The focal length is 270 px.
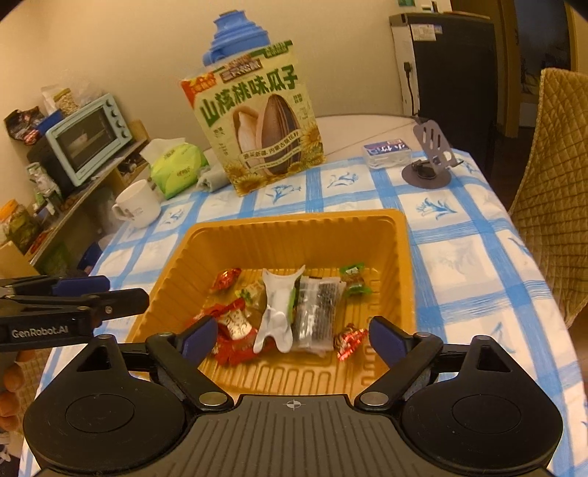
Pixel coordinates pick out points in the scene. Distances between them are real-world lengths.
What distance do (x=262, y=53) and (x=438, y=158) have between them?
12.75 inches

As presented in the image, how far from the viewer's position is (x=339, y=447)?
0.139ft

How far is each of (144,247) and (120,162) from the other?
809 millimetres

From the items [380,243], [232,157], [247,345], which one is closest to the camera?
[247,345]

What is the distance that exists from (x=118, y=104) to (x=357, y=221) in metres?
1.415

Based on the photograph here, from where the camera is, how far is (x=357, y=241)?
0.301 meters

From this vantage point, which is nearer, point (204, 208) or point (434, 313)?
point (434, 313)

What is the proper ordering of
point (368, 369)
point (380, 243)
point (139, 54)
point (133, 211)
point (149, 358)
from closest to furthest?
point (149, 358)
point (368, 369)
point (380, 243)
point (133, 211)
point (139, 54)

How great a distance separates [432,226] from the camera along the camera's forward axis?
1.095 feet

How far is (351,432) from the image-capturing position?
4.6cm

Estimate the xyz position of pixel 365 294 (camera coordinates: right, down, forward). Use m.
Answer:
(0.077, 0.044, 0.291)

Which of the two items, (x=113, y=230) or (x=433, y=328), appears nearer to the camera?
(x=433, y=328)

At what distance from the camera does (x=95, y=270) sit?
1.595 ft

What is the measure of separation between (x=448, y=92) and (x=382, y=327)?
2.819ft

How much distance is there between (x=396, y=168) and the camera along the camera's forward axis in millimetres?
450

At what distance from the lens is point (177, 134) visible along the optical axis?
46.93 inches

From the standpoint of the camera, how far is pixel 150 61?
89.2 centimetres

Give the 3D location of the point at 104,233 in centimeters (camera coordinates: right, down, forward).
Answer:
(-95.0, -10.4, 114.1)

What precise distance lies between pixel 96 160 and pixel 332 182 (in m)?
1.105

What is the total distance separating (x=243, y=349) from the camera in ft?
0.856

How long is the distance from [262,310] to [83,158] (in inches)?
45.75

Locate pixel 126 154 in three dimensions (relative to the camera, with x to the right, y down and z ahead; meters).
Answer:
(-0.776, -0.463, 1.045)

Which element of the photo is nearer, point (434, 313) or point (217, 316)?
point (434, 313)
